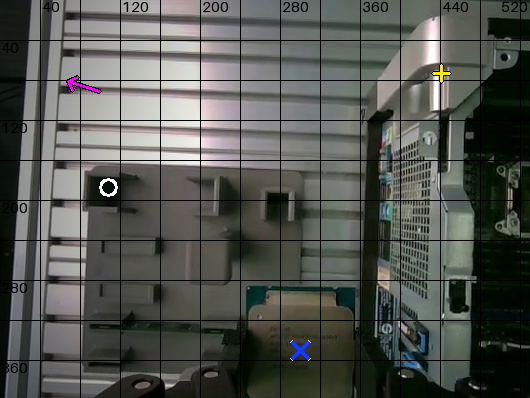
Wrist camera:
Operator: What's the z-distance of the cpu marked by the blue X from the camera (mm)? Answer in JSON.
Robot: {"value_mm": 151}
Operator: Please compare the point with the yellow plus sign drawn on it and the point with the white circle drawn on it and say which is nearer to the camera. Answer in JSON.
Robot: {"value": "point with the yellow plus sign drawn on it"}
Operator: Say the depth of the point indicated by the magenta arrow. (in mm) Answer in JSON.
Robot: {"value_mm": 407}
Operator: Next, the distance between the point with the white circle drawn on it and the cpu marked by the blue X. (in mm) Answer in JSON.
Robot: {"value_mm": 304}
